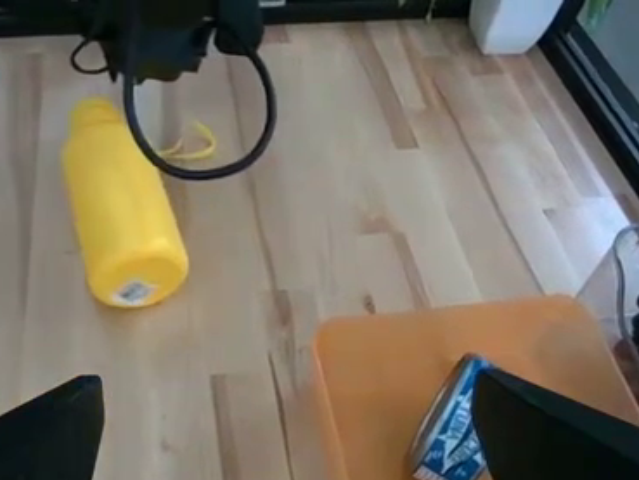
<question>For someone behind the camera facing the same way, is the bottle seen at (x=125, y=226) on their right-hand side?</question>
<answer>no</answer>
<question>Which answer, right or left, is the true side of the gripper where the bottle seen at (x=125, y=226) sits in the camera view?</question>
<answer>left</answer>
